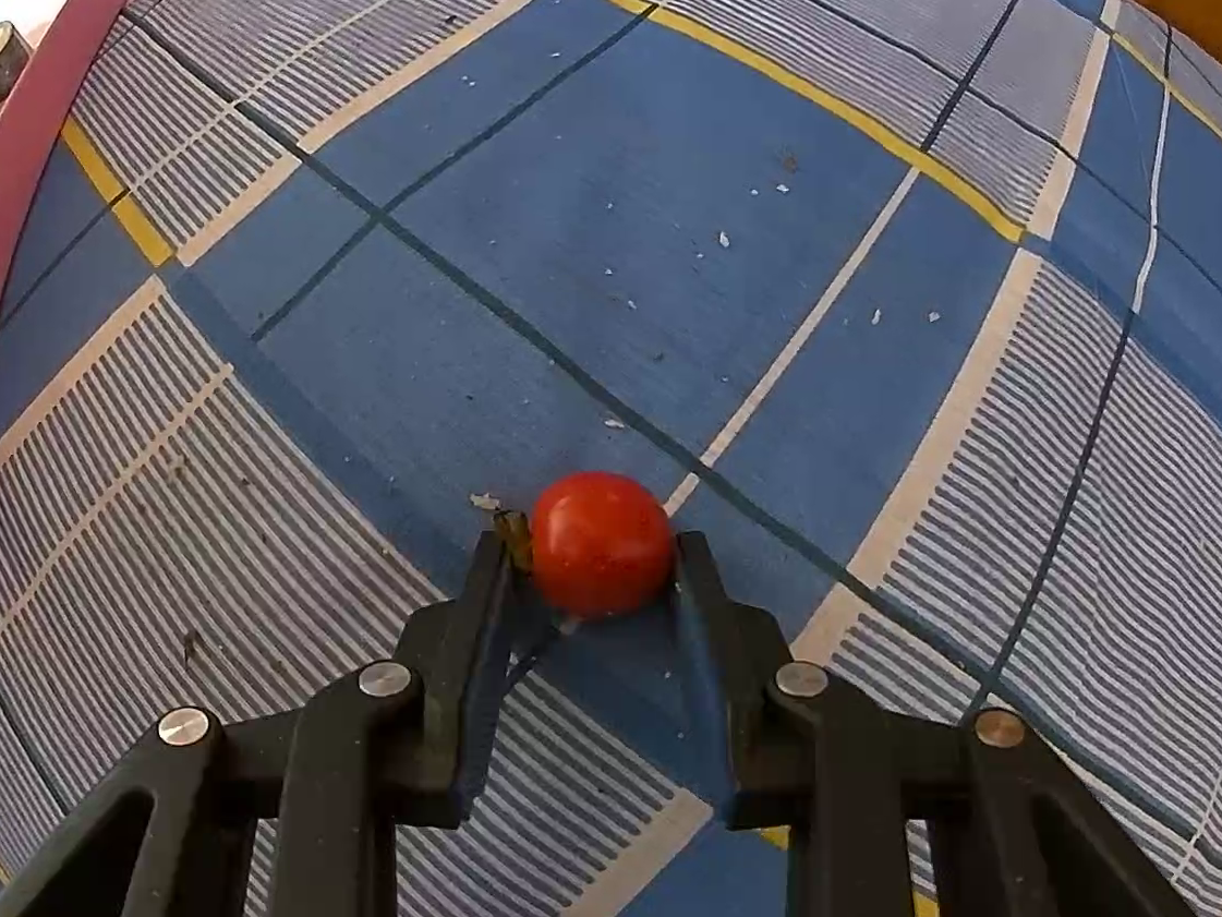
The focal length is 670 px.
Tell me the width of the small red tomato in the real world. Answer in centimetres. Approximately 2.5 centimeters
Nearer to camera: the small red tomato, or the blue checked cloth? The small red tomato
